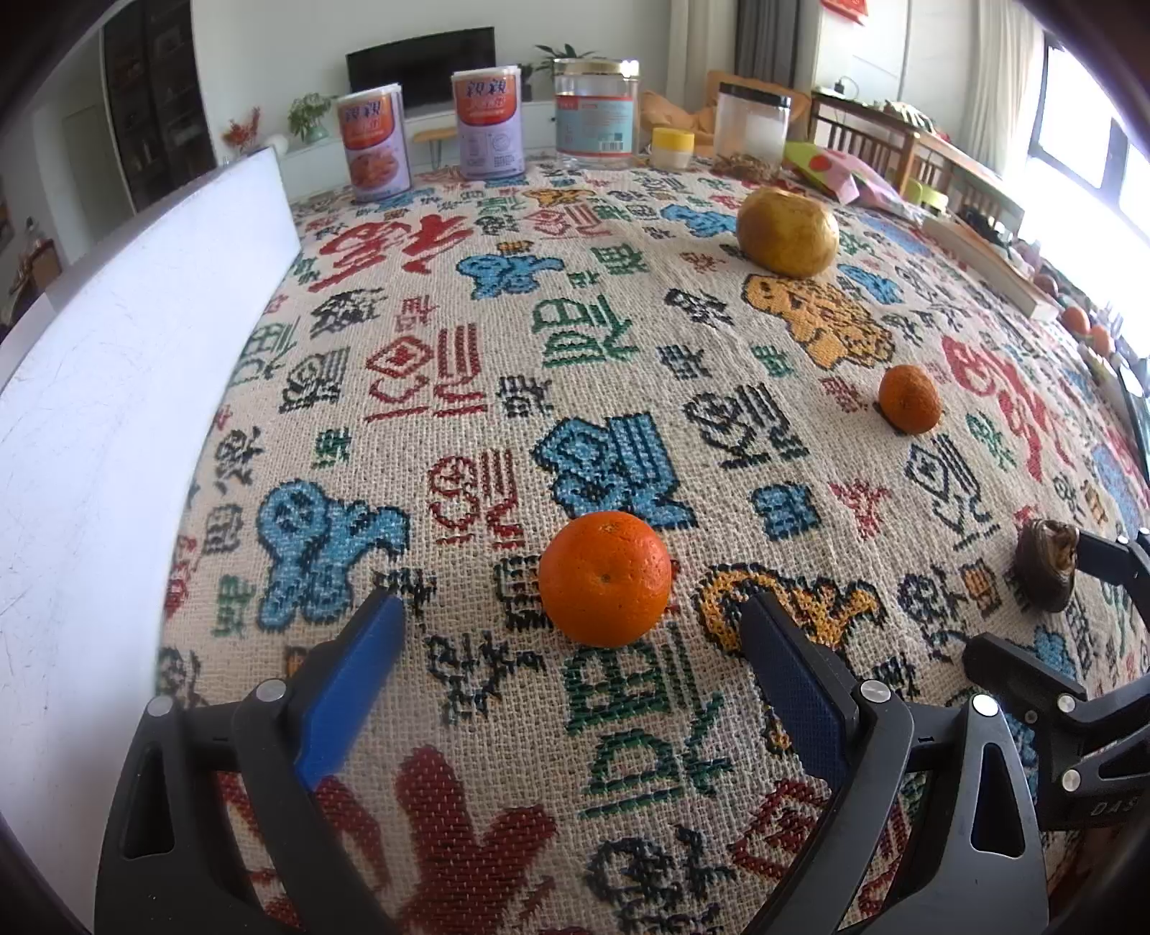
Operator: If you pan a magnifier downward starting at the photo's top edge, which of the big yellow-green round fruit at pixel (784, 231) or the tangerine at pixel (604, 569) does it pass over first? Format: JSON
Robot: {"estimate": "the big yellow-green round fruit"}
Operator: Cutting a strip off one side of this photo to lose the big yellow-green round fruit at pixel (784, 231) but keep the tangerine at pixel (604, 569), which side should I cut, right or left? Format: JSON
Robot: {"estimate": "right"}
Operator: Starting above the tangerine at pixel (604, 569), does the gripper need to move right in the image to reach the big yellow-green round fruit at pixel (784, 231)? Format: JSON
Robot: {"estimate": "yes"}
